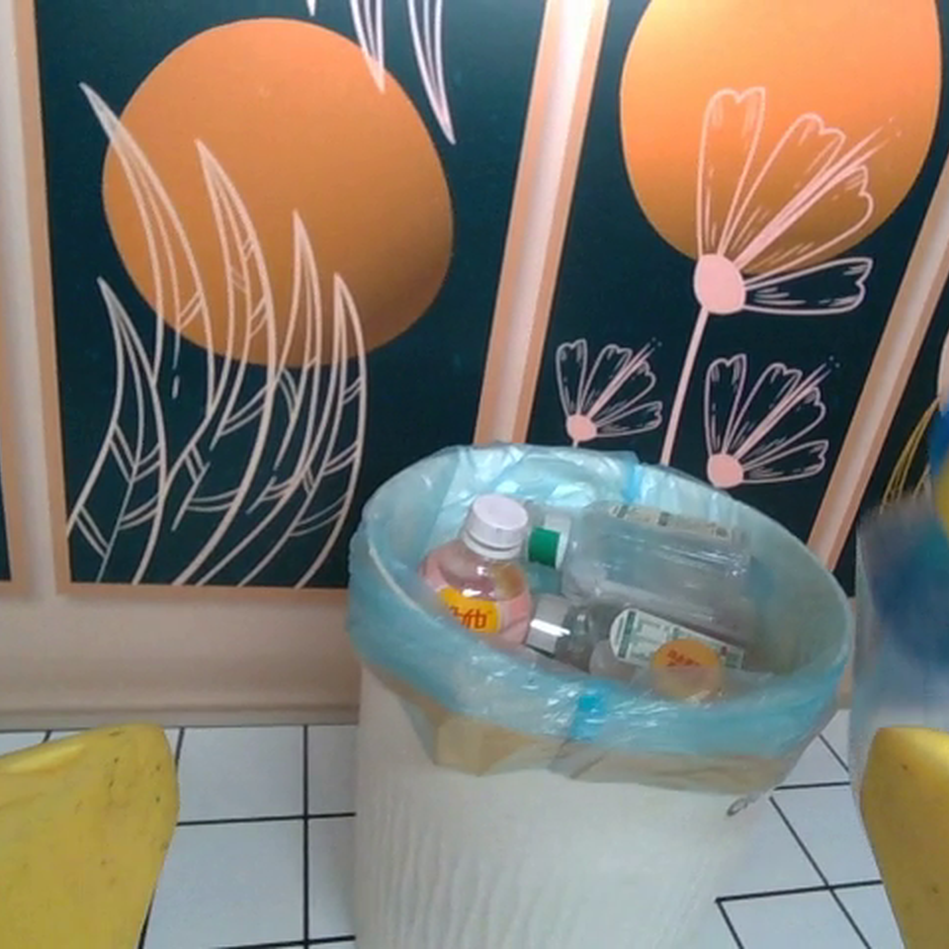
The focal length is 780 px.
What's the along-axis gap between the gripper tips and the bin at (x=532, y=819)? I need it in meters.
0.172 meters along the approach axis.
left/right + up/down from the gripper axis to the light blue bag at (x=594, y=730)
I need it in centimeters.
It's 3.1 centimeters to the right and 15.2 centimeters down.
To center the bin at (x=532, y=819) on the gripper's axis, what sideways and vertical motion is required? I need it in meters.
To center the bin at (x=532, y=819) on the tool axis, the gripper moves 0.008 meters to the right and 0.214 meters down.
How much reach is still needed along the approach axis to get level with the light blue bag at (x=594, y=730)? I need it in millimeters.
The light blue bag at (x=594, y=730): 162 millimeters.
